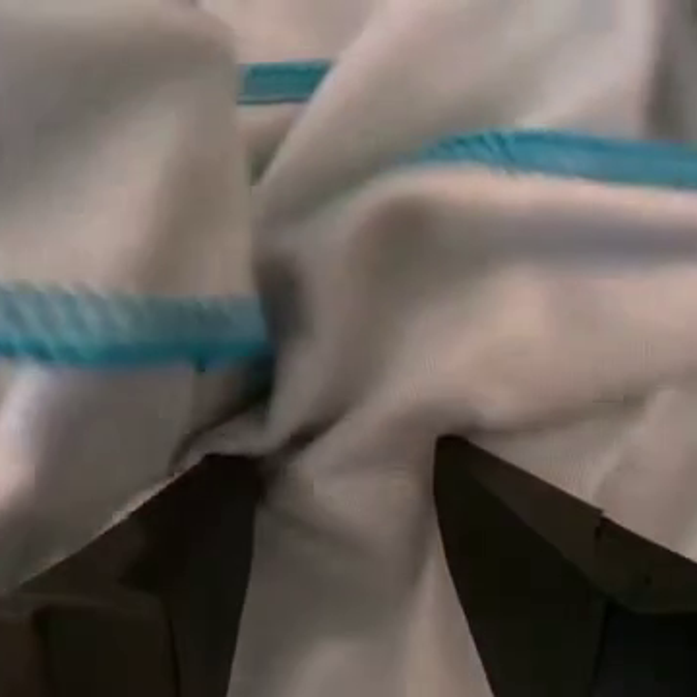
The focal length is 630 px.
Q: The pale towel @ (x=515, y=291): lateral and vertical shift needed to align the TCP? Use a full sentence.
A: In its own frame, the gripper should go toward the pale towel @ (x=515, y=291) by 1.0 inches to the right and 1.2 inches up.
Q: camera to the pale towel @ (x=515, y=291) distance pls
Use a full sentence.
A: The pale towel @ (x=515, y=291) appears at a camera distance of 3.9 inches.
